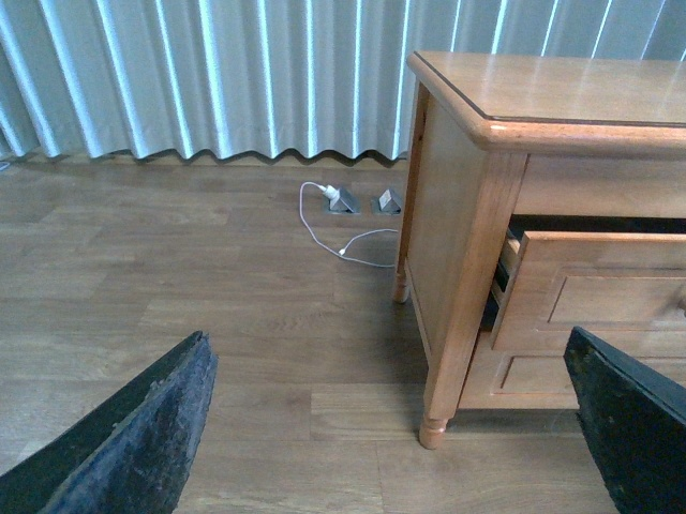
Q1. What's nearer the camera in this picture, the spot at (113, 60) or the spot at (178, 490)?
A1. the spot at (178, 490)

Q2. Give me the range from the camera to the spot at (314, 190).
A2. 1.50 meters

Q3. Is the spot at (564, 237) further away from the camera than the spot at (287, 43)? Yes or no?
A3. no

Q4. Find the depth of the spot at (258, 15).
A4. 1.36 meters

